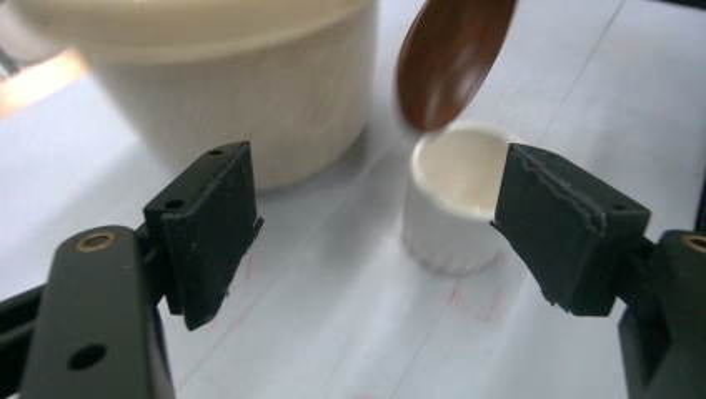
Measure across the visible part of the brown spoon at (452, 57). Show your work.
Physical size ≈ 4.4 cm
Opposite edges: (407, 35), (486, 74)
Size in pixels = √((486 − 407)² + (74 − 35)²) = 88 px
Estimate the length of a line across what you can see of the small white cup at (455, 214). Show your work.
Physical size ≈ 8.7 cm
Opposite edges: (447, 272), (468, 123)
Size in pixels = √((468 − 447)² + (272 − 123)²) = 150 px
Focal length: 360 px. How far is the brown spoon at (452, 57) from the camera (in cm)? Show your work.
Distance from the camera = focal length × physical size / size in pixels = 360 × 4.4 / 88 = 18.0 cm
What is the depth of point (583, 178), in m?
0.084
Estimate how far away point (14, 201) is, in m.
0.260
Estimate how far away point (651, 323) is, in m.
0.067
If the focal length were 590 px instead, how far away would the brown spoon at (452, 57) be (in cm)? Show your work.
Distance from the camera = focal length × physical size / size in pixels = 590 × 4.4 / 88 = 29.5 cm
